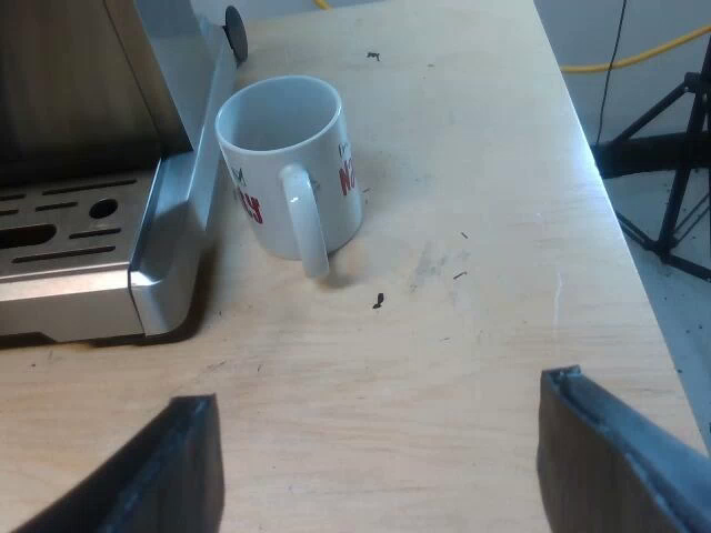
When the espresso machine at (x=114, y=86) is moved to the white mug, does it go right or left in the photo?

right

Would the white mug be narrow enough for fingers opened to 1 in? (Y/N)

N

